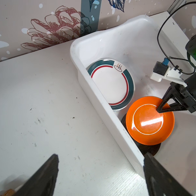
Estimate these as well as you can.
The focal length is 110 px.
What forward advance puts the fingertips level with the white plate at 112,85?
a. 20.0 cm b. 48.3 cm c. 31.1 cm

c. 31.1 cm

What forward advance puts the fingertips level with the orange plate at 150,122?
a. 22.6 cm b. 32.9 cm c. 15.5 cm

a. 22.6 cm

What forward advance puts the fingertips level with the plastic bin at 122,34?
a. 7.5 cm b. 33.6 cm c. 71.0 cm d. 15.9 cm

b. 33.6 cm

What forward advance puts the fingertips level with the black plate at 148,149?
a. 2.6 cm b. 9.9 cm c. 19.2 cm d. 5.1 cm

c. 19.2 cm

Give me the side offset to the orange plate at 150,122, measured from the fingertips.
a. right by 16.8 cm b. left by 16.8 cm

a. right by 16.8 cm

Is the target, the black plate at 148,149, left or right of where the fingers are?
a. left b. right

b. right

